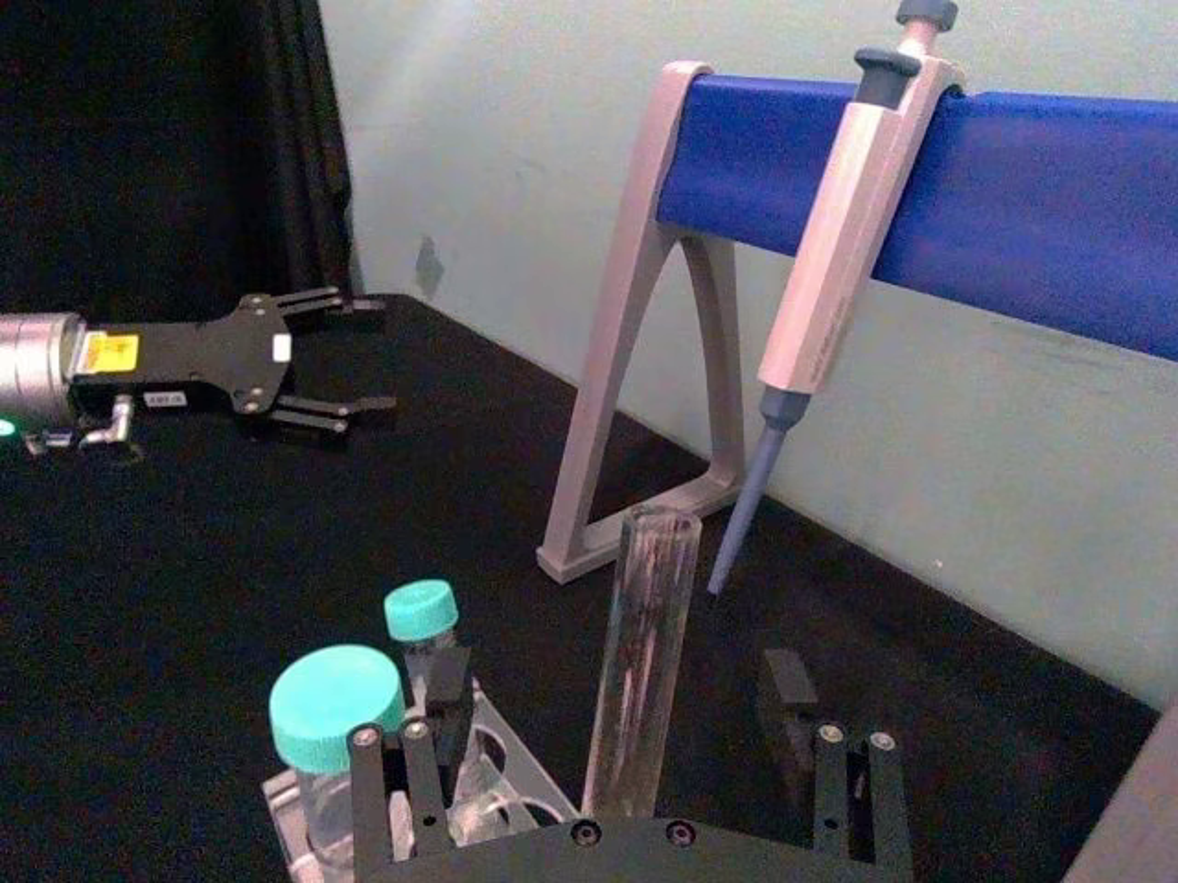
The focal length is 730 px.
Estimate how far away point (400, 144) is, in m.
0.803
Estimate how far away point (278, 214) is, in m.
0.917
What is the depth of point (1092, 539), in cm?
35.5
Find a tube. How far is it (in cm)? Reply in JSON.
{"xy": [646, 607], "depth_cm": 16.4}
